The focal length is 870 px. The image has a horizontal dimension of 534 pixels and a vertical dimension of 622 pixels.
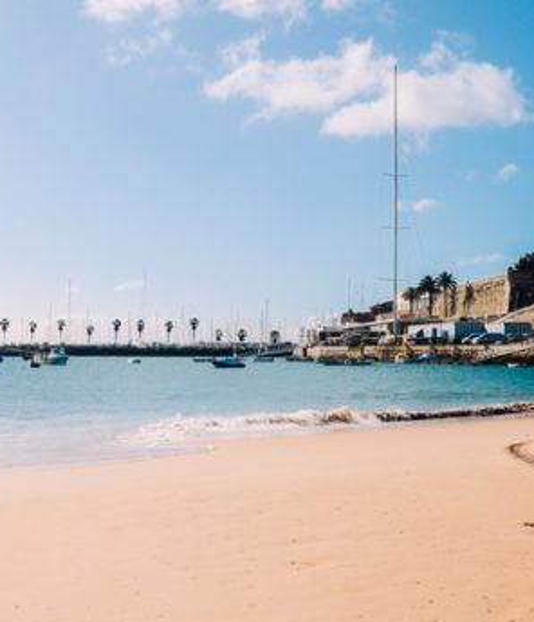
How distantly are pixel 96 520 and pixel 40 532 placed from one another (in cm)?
100

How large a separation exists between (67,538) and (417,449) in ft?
41.3

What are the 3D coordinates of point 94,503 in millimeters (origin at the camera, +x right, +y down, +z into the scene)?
(-2687, 3031, 13225)

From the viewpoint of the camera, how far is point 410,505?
12.7m

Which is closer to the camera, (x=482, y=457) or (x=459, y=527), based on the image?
(x=459, y=527)

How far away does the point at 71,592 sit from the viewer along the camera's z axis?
824 cm

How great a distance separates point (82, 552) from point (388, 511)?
453cm

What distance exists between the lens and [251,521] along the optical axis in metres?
11.6

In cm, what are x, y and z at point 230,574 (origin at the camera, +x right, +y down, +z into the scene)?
(-39, 276, 887)

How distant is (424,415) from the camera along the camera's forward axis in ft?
122

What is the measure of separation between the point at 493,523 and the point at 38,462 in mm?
14022

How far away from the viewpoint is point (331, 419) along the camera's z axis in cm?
3438

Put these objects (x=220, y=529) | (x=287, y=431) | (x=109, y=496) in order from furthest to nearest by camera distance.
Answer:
(x=287, y=431), (x=109, y=496), (x=220, y=529)

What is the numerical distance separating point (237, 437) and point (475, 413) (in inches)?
577

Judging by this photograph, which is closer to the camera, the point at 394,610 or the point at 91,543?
the point at 394,610

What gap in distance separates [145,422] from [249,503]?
82.3ft

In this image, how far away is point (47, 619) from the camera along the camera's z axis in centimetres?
736

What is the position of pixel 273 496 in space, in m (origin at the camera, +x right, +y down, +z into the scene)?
(0.09, 2.97, 13.64)

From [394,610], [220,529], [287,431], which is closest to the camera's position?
[394,610]

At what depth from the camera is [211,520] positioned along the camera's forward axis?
1173 centimetres

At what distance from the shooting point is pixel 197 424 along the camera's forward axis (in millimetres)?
34614

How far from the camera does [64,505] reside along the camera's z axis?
1314 centimetres

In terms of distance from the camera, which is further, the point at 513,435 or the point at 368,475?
the point at 513,435
